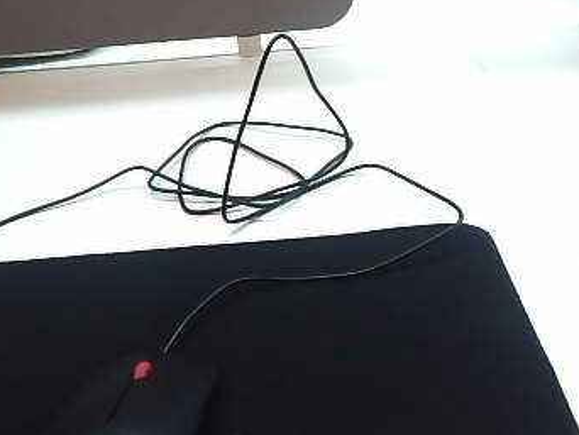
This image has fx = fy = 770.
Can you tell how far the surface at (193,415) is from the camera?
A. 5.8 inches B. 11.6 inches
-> B
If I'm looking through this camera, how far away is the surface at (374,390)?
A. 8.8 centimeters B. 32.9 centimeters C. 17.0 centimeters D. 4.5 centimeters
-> B
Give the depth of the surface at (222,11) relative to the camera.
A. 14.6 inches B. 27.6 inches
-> B
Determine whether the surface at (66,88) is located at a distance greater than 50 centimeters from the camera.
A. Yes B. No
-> A
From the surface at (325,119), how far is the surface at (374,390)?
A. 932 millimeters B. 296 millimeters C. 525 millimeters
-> B
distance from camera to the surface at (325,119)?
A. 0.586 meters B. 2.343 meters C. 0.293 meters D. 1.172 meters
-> A
